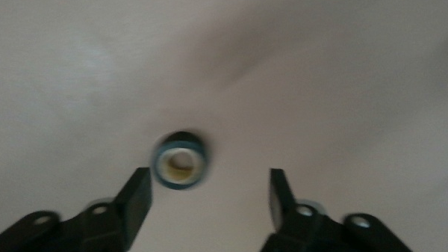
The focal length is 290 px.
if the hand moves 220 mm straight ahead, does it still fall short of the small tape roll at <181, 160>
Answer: No
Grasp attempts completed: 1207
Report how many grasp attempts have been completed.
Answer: 1207 grasp attempts
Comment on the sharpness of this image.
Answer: Soft and blurry
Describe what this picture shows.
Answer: A small dark teal ring-shaped object resembling a roll of tape sits on a pale, plain surface, with two black gripper fingers at the bottom of the view.
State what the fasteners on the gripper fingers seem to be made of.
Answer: They seem to be made of metal.
